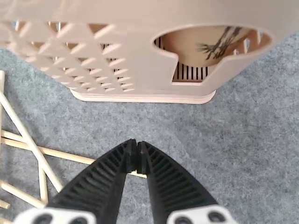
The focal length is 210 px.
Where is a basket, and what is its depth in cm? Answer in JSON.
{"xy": [140, 56], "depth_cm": 10.6}
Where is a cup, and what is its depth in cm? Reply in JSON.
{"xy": [209, 45], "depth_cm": 10.2}
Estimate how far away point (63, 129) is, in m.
0.202
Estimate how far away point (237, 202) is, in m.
0.191
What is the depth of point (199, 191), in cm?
8.6
